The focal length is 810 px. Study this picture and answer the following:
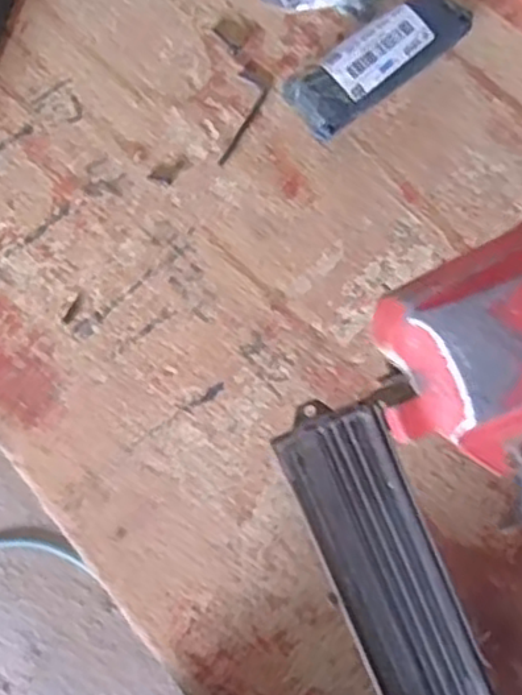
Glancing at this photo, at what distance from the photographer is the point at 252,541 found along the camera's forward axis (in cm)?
54.7

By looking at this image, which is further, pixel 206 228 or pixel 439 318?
pixel 206 228

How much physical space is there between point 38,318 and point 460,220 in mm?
312

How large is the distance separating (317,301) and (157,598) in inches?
9.07

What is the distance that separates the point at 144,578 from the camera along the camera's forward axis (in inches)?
21.21

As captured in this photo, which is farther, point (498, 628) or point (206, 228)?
point (206, 228)

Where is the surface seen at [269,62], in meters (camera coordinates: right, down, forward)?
(0.006, -0.221, 0.626)

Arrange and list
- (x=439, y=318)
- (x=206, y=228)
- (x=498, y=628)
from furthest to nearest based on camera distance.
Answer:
1. (x=206, y=228)
2. (x=498, y=628)
3. (x=439, y=318)

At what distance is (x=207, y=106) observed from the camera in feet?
2.022

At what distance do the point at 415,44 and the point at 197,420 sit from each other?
1.014 ft

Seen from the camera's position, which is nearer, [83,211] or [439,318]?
[439,318]

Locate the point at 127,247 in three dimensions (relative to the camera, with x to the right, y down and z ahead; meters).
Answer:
(-0.099, -0.074, 0.589)

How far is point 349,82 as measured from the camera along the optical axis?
22.84 inches

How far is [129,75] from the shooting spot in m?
0.618

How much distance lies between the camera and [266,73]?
623 millimetres

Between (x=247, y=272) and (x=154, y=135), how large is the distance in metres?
0.130

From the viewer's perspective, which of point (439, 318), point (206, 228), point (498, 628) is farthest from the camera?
point (206, 228)

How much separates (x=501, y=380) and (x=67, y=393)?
0.348 metres

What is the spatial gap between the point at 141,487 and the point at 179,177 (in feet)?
0.752

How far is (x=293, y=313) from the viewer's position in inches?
22.77

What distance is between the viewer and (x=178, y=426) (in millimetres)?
561

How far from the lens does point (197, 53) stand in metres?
0.626

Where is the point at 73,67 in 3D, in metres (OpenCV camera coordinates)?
(-0.148, -0.219, 0.621)
